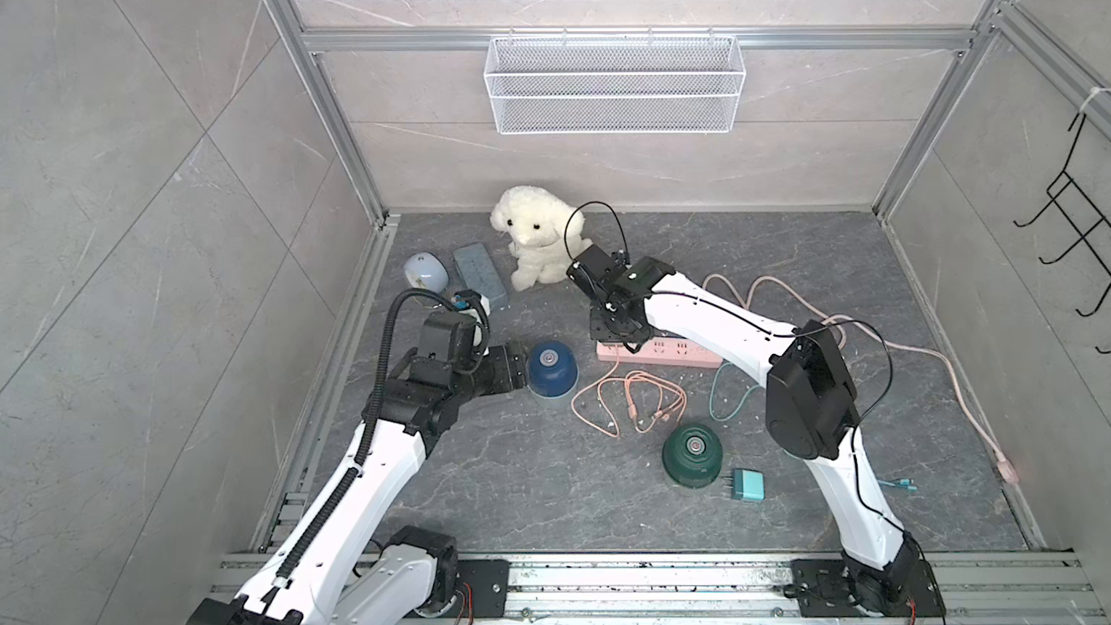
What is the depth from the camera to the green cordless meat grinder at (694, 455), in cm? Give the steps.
True span ≈ 9.1 cm
Edges: (694, 422), (694, 488)
Span in the image = 488 - 422 = 66 px
Focal length ≈ 530 px
Depth = focal length × true span / span in the image = 530 × 9.1 / 66 = 73.1 cm
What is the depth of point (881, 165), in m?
1.177
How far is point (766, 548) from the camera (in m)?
0.788
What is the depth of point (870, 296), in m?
1.084
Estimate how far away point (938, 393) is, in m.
0.945
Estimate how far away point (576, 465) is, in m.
0.868
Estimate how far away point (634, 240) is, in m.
1.177
